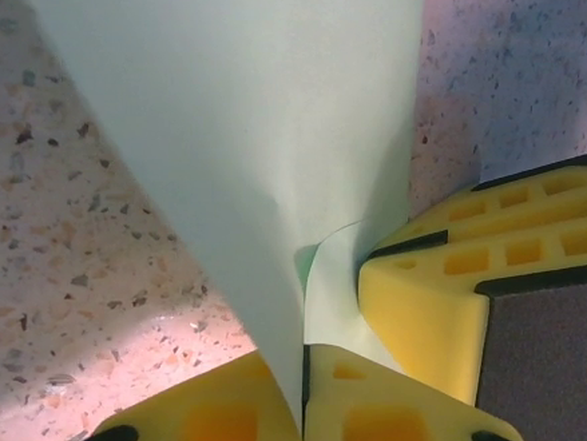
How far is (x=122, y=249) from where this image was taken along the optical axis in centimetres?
9.8

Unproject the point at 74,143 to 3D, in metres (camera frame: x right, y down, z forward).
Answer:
(-0.037, -0.013, 0.087)

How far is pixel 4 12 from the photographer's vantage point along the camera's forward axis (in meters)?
0.075

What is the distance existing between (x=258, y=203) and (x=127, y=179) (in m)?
0.027

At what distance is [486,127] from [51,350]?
12.3 centimetres

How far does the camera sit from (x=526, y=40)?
14.6 cm

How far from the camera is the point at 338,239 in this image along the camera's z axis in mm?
124

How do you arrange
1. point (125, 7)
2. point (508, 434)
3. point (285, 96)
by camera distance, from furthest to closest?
point (285, 96), point (125, 7), point (508, 434)

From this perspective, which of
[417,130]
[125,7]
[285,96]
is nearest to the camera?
[125,7]

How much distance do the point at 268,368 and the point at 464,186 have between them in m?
0.094

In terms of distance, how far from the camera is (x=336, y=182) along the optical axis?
0.390 feet

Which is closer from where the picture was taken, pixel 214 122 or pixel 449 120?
pixel 214 122

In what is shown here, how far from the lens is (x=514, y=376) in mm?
100

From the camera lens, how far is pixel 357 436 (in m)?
0.070

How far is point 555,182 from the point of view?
0.129 m

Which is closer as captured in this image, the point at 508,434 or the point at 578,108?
the point at 508,434

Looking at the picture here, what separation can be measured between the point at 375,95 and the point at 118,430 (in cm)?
8.7

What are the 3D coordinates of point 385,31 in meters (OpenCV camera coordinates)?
(0.021, -0.043, 0.115)

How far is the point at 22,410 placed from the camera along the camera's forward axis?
0.097 metres

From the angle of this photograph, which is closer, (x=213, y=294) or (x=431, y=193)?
(x=213, y=294)

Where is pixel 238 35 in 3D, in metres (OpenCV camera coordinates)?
(-0.010, -0.035, 0.096)

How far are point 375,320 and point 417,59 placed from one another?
6.4cm
